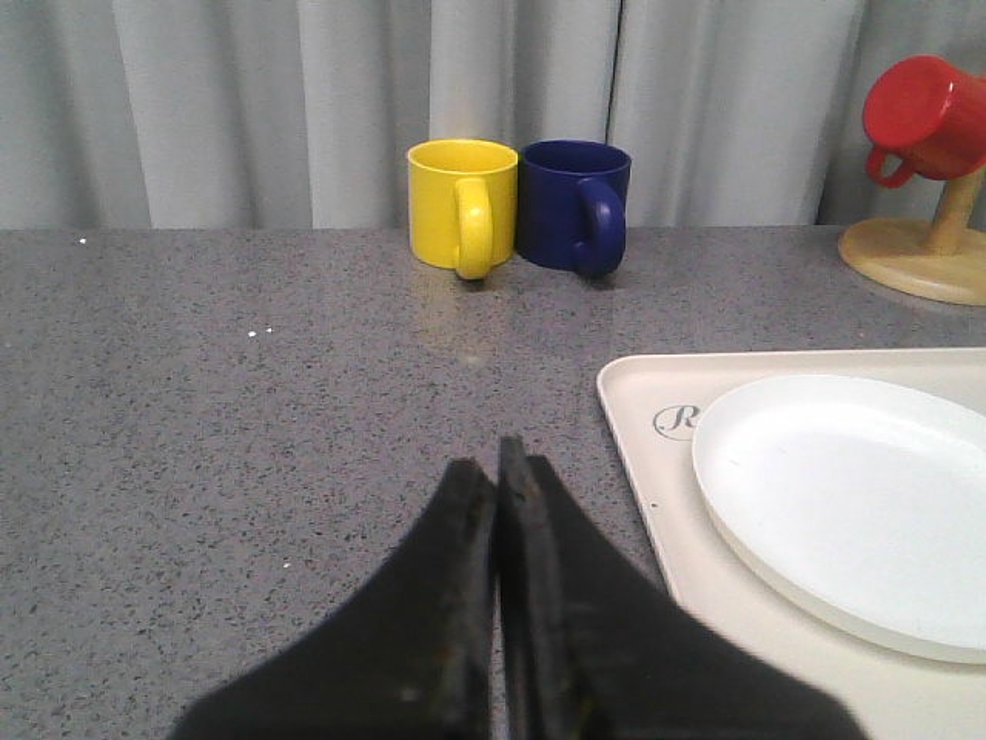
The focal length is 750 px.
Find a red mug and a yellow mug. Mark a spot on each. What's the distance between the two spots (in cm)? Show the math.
Red mug: at (926, 107), depth ~ 50.9 cm
Yellow mug: at (459, 178), depth ~ 55.8 cm
Gap across the image ~ 31.6 cm
Depth gap = 55.8 - 50.9 = 4.9 cm
Total distance = sqrt(gap across the image**2 + depth gap**2) = sqrt(31.6**2 + 4.9**2) = 32.0 cm
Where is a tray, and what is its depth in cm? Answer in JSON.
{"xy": [905, 697], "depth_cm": 28.6}
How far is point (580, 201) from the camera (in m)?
0.57
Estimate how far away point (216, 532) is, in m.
0.35
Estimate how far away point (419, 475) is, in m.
0.39
